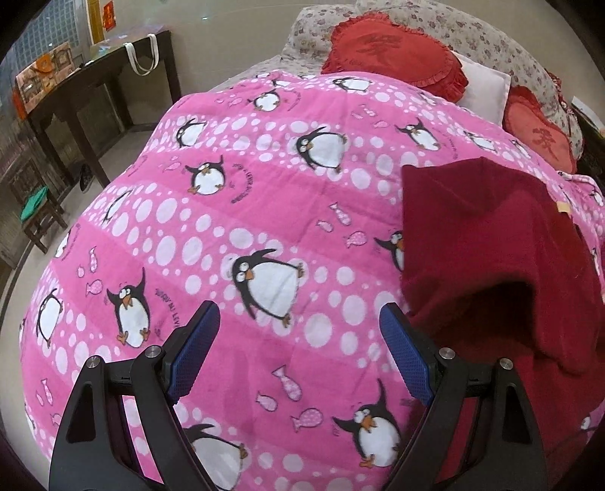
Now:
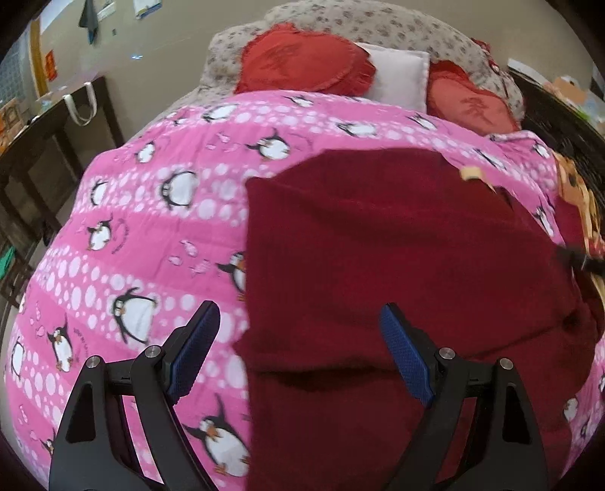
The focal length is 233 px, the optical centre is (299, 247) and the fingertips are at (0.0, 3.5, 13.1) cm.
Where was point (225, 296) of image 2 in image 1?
[386, 274]
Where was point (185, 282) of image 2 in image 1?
[339, 252]
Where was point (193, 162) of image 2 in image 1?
[341, 125]
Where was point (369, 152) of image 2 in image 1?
[507, 170]
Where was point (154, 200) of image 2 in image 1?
[286, 153]
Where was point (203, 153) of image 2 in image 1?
[351, 119]
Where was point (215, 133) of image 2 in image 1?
[358, 104]
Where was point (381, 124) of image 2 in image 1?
[494, 141]
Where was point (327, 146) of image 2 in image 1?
[466, 151]
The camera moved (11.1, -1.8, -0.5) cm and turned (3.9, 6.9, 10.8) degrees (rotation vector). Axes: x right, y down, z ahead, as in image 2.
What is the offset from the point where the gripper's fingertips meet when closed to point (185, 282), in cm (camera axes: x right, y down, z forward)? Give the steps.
In image 1: (339, 252)
Lens distortion: too large to triangulate
Depth ≈ 18.4 cm
Right of the camera ≈ -9.9 cm
Down from the camera ≈ 3.1 cm
Offset = (right, down, depth) - fingertips = (-9.9, 3.1, 18.4) - (0.0, 3.5, 13.1) = (-9.9, -0.4, 5.3) cm
If I closed now, would that point be between the fingertips? no
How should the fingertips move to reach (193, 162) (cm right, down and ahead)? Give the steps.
In image 1: (341, 125)
Lens distortion: too large to triangulate
Depth ≈ 23.1 cm
Right of the camera ≈ -11.9 cm
Down from the camera ≈ -9.6 cm
Offset = (right, down, depth) - fingertips = (-11.9, -9.6, 23.1) - (0.0, 3.5, 13.1) = (-11.9, -13.1, 10.0) cm
If I closed now, would that point be between the fingertips? no
